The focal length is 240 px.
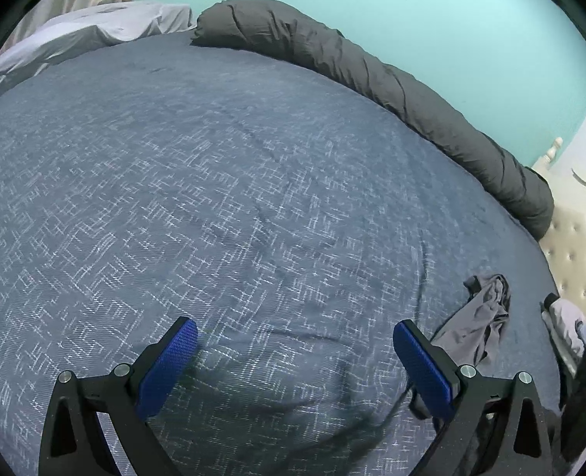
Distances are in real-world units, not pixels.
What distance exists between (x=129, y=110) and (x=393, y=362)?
42.1 centimetres

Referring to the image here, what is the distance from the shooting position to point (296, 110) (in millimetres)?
394

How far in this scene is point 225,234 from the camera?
187 mm

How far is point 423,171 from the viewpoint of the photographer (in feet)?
1.571

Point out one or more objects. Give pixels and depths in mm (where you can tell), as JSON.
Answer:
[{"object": "rolled dark grey duvet", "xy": [390, 84], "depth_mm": 651}, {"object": "tufted headboard", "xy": [576, 255]}, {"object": "pale sheet", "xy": [81, 30]}, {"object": "garment", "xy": [479, 321], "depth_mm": 197}]

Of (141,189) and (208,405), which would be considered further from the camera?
(141,189)

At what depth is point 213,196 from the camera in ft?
0.661

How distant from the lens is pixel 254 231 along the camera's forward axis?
0.654ft

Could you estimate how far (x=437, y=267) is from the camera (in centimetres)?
27.1

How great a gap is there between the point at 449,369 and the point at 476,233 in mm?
499

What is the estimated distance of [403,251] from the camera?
0.852 feet

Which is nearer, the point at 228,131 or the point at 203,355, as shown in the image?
the point at 203,355

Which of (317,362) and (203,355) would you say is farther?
(317,362)

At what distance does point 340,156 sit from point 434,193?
0.237 meters

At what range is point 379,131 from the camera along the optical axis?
51.3 cm

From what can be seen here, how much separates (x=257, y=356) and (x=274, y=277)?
0.207ft

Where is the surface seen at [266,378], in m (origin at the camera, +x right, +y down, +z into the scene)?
(-0.017, 0.090, 0.134)

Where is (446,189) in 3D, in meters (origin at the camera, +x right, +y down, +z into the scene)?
(0.369, -0.122, 0.483)
